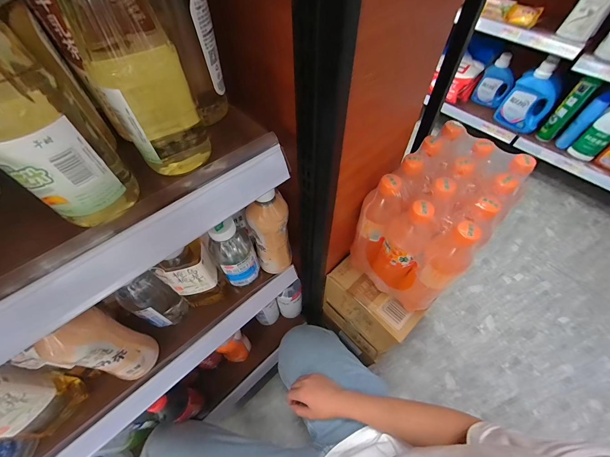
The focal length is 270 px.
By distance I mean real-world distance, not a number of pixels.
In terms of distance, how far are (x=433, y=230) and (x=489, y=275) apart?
89.2 cm

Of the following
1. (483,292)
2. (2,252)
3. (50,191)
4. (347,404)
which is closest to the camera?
(50,191)

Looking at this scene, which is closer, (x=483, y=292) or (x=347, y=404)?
(x=347, y=404)

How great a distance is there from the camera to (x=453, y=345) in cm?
90.1

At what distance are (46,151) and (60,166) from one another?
1.3 cm

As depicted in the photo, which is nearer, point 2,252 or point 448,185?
point 2,252

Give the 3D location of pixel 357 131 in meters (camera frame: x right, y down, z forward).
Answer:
(0.090, -0.166, 0.456)

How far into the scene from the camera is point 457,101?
1523 millimetres

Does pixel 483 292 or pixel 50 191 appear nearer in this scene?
pixel 50 191

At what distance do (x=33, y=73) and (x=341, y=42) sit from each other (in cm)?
19.8

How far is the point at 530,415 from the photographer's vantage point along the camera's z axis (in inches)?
31.05

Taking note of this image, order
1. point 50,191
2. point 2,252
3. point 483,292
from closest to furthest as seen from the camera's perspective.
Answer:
point 50,191
point 2,252
point 483,292

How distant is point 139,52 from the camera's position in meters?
0.189

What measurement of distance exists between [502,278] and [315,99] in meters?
1.131

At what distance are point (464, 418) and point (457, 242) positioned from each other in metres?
0.268

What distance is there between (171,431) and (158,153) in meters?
0.583

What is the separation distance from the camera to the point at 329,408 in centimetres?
51.0

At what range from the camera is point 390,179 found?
38.9cm

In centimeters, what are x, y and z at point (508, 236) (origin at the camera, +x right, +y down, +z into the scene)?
(84.6, 3.5, 111.3)

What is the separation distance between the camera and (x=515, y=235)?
111.8 cm

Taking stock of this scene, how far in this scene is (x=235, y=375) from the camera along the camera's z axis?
29.34 inches

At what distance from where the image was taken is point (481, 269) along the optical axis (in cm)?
105.1

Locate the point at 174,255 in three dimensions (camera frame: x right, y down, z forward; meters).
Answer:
(-0.175, 0.036, 0.361)
